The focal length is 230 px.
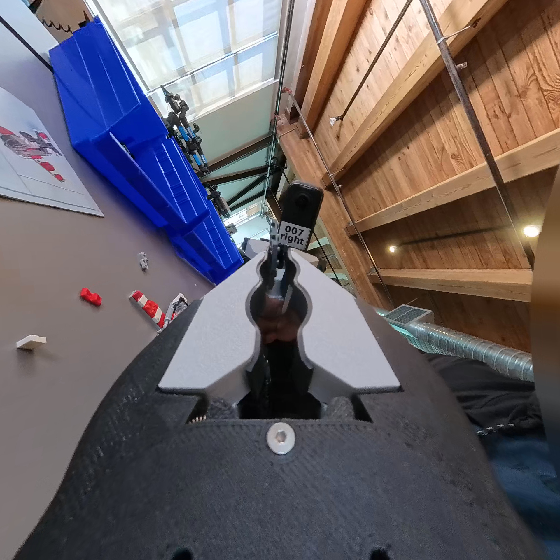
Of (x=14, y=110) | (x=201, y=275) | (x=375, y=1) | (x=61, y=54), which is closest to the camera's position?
(x=14, y=110)

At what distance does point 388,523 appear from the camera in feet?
0.130

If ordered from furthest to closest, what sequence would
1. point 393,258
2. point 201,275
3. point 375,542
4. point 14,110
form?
point 393,258, point 201,275, point 14,110, point 375,542

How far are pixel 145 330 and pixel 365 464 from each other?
0.251m

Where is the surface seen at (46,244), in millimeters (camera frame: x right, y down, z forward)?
(-177, -27, 178)

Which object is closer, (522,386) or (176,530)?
(176,530)

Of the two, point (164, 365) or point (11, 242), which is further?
point (11, 242)

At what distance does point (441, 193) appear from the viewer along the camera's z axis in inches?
103.33

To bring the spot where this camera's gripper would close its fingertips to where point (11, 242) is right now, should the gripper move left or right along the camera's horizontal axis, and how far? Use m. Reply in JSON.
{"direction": "left", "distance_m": 0.174}

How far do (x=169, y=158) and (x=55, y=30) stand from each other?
231.3 centimetres

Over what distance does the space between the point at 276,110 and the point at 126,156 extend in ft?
16.793

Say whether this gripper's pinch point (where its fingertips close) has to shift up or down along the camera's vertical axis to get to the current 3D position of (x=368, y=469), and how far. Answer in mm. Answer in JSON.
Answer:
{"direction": "down", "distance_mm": 53}

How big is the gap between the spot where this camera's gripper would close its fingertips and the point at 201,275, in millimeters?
491

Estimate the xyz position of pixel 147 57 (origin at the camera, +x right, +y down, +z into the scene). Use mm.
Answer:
(-1544, -2603, 2743)

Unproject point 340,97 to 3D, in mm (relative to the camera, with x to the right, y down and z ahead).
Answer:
(979, -2955, 3799)

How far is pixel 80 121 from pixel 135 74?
366.0 centimetres

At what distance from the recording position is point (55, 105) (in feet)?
1.038

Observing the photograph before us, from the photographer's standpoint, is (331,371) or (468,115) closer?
(331,371)

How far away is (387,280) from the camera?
470.0 cm

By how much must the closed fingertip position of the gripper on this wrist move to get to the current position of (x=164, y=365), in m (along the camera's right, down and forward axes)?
(-0.035, 0.041, -0.082)

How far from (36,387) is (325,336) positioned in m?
0.154

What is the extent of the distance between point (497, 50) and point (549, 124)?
71.6 centimetres

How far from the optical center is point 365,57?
9.902 ft

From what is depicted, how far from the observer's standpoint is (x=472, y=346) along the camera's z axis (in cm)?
255.9

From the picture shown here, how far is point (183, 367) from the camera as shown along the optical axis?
0.228ft

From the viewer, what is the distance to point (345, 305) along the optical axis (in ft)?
0.302

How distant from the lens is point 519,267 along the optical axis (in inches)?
100.47
